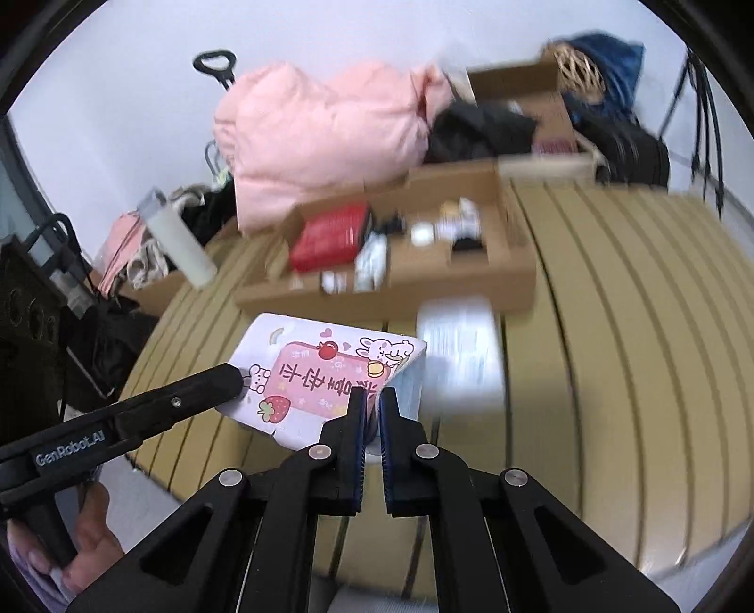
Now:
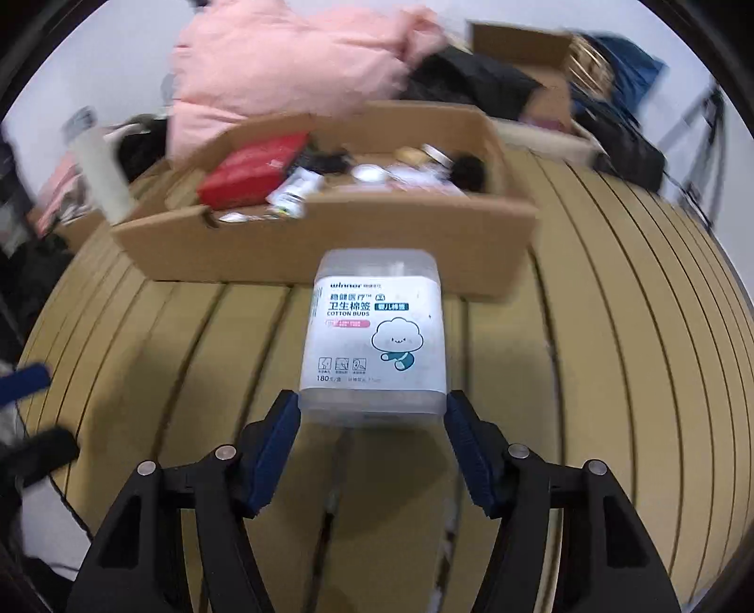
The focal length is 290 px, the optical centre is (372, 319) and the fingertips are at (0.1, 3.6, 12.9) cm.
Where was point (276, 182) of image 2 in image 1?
[355, 250]
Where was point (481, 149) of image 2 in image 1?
[501, 200]
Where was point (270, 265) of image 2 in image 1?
[367, 311]
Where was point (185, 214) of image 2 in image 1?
[301, 288]
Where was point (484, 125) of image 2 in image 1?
[500, 183]
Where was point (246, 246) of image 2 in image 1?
[349, 304]
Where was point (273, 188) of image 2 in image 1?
[354, 255]
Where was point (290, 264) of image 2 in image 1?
[382, 308]
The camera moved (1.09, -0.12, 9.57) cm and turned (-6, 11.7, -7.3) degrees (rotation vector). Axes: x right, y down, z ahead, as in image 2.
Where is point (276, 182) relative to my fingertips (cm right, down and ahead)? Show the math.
Match in image 1: (355, 250)
Lens distortion: too large to triangulate
Estimated depth ~ 22.8 cm
Right of the camera ~ -8.6 cm
Down from the camera ~ -12.2 cm
Offset = (right, down, depth) - fingertips = (-8.6, -12.2, 22.8) - (0.1, 3.6, 12.9) = (-8.7, -15.8, 9.9) cm
Between the fingers? no
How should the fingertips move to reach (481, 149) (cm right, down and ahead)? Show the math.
Match in image 1: (501, 200)
Lens distortion: too large to triangulate
Estimated depth ~ 23.4 cm
Right of the camera ~ 10.7 cm
Down from the camera ~ -16.6 cm
Offset = (right, down, depth) - fingertips = (10.7, -16.6, 23.4) - (0.1, 3.6, 12.9) = (10.6, -20.2, 10.5) cm
Between the fingers? no
